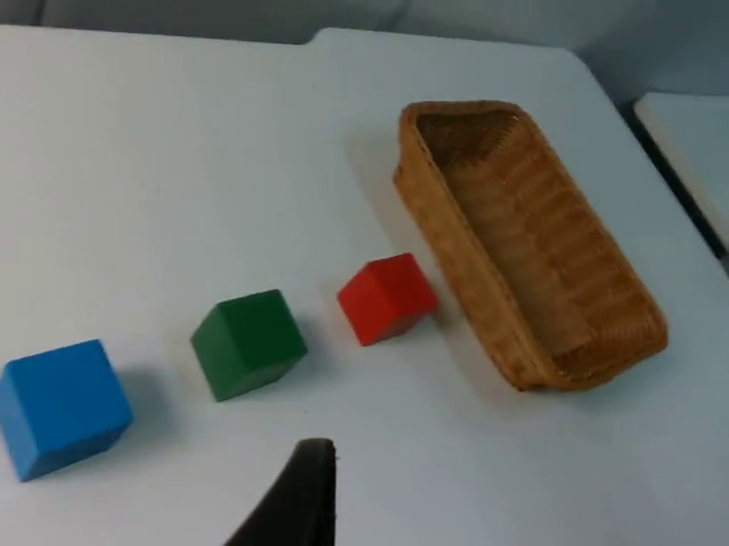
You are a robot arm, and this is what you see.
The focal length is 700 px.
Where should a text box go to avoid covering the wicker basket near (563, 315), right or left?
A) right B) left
B) left
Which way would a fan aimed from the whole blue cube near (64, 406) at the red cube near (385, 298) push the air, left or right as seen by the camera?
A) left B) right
B) right
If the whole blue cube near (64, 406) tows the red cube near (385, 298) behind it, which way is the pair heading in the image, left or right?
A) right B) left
B) left
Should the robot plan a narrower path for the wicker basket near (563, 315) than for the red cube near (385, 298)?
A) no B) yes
A) no
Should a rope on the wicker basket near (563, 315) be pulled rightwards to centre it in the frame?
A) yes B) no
B) no
